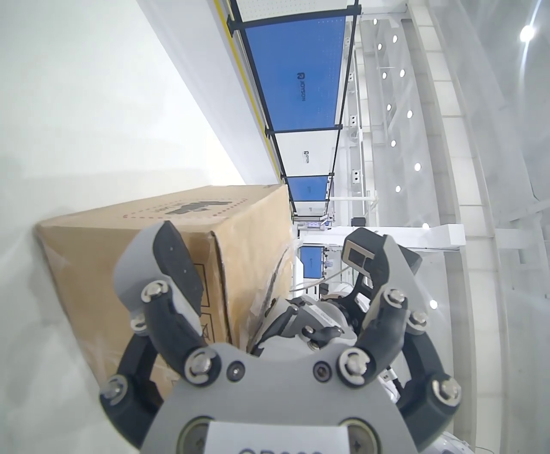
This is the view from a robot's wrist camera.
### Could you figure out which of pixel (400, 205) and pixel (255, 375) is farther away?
pixel (400, 205)

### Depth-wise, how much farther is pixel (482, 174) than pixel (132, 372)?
4.78 metres

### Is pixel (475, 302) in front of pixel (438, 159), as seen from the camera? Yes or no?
yes

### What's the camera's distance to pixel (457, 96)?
5.13 metres

